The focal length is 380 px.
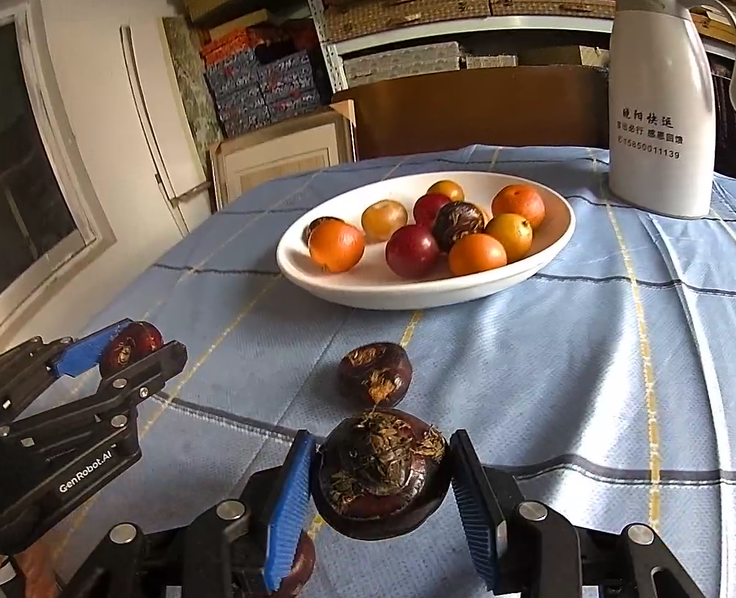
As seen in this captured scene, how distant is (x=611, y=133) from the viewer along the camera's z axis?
345 millimetres

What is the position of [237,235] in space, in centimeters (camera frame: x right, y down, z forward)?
(-18.2, -9.2, 49.9)

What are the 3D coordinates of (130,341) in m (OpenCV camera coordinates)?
(-0.131, 0.019, 0.175)

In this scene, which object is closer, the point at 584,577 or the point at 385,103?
the point at 584,577

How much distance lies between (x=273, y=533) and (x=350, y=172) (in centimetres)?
63.2

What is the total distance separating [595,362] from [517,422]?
0.207 ft

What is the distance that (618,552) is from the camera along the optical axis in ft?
0.174

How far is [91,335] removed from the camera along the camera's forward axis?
6.90 inches

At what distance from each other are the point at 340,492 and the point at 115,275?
1.394 meters

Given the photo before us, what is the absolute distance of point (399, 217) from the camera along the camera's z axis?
0.333 m

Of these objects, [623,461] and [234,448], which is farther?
[234,448]

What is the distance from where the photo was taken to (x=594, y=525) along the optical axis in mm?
112

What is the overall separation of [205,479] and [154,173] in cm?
143.7

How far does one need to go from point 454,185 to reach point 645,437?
287 millimetres

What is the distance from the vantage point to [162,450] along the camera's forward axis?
8.06 inches

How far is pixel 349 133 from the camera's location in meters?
1.176

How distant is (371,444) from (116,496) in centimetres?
20.2

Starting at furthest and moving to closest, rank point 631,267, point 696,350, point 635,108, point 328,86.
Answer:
point 328,86 → point 635,108 → point 631,267 → point 696,350

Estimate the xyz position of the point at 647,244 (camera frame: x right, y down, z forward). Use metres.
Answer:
(0.253, -0.059, 0.271)

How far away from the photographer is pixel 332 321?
27.5 cm

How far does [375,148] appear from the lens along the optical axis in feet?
4.001

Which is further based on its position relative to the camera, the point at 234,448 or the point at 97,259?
the point at 97,259

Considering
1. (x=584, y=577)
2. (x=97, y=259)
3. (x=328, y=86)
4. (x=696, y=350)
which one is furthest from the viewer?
(x=328, y=86)
